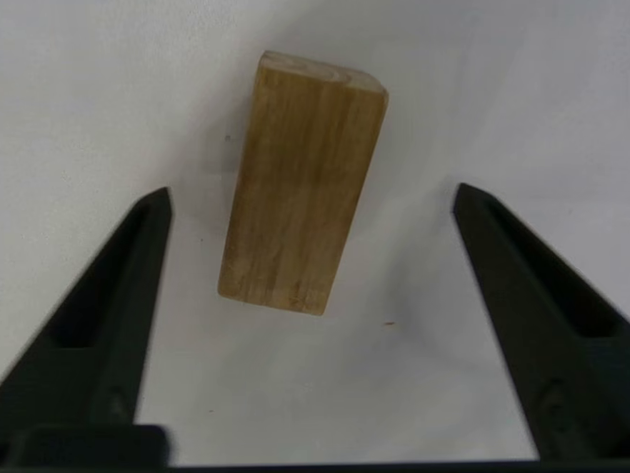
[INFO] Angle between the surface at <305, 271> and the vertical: 90°
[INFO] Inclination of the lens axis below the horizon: 62°
